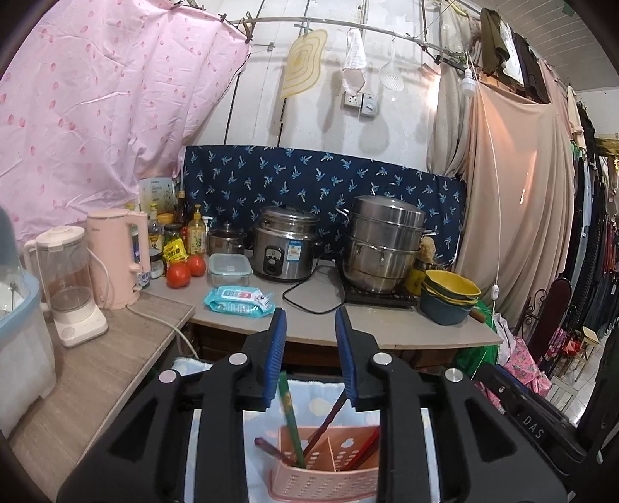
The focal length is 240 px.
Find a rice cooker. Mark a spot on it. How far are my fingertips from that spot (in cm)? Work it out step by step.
Where the fingertips would meet: at (309, 313), depth ≈ 13.1 cm
Rice cooker: at (286, 248), depth ≈ 83.7 cm
Ahead = object depth - fingertip depth = 83.7 - 13.1 = 70.6 cm
Right of the fingertips ≈ -8.2 cm
Down from the fingertips ≈ -4.5 cm
Total distance = √(ahead² + right² + down²) = √(70.6² + (-8.2)² + (-4.5)²) = 71.2 cm
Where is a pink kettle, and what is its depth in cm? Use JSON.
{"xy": [116, 255], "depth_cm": 43.8}
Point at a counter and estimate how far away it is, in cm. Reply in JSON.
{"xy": [387, 329], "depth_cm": 67.8}
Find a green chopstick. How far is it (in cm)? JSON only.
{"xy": [289, 418], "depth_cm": 20.0}
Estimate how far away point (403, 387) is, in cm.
6.2
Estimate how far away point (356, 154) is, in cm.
113.1
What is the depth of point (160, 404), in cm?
5.0
